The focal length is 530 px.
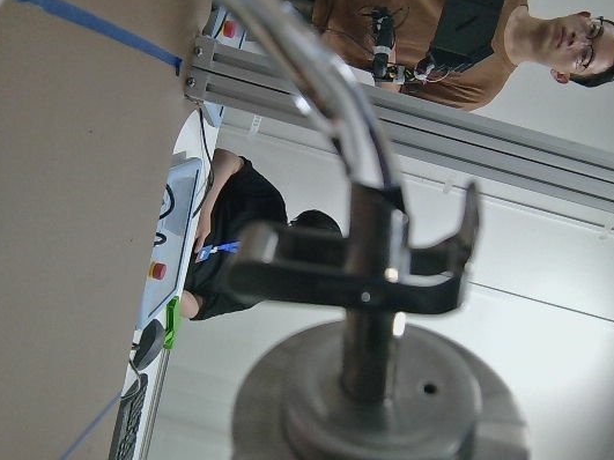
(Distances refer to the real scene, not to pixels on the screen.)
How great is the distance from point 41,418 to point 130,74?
0.30m

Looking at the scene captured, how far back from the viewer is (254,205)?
74.71 inches

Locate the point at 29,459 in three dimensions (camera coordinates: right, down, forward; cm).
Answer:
(-23.3, 19.3, 44.7)

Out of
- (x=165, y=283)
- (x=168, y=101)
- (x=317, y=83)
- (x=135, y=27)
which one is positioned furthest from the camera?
(x=165, y=283)

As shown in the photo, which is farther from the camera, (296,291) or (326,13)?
(326,13)

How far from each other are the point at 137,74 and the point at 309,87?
12.70 inches

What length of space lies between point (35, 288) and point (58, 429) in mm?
189

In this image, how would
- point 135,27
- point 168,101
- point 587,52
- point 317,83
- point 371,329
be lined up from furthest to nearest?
point 587,52 > point 168,101 > point 135,27 > point 317,83 > point 371,329

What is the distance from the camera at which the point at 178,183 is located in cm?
94.7

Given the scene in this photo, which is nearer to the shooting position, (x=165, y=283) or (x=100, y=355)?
(x=100, y=355)

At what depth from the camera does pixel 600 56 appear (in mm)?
1498

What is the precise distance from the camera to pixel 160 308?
3.399ft

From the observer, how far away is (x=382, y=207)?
144mm

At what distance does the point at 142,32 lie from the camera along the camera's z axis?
0.44 metres

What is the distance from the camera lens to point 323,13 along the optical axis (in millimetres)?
1502

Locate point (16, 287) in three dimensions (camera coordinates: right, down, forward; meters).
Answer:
(-0.191, 0.038, 0.352)

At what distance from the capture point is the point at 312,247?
0.587ft

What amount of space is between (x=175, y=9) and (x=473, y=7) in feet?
2.73

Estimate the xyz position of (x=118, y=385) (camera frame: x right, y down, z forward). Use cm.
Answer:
(-22.9, 18.9, 64.9)

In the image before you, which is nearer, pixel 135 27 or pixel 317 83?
pixel 317 83

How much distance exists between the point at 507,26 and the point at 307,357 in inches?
64.11

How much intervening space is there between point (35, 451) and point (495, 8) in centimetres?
113.2

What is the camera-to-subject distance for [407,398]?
15.4 cm
